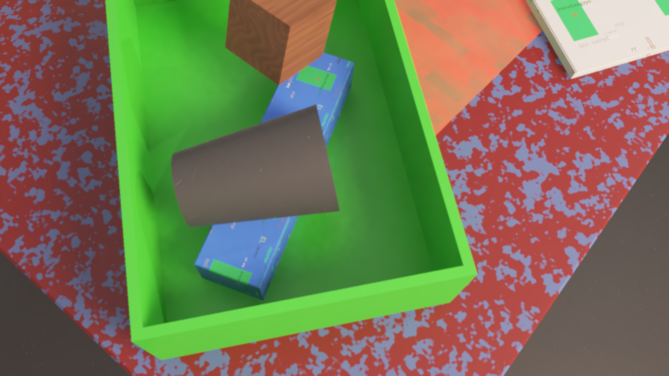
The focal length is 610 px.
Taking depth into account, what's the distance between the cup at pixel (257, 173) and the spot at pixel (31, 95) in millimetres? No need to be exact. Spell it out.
Two hundred twenty-nine millimetres
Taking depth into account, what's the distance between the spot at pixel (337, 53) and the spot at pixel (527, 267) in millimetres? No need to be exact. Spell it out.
Two hundred twenty-six millimetres
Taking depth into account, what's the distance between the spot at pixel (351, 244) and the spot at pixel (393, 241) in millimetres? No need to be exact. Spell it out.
Thirty-one millimetres
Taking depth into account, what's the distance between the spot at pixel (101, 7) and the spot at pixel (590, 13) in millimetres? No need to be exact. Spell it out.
Four hundred sixteen millimetres
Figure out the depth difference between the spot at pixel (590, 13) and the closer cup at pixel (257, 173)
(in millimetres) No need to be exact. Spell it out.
One hundred fifty-one millimetres
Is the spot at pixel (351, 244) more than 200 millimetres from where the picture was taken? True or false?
True
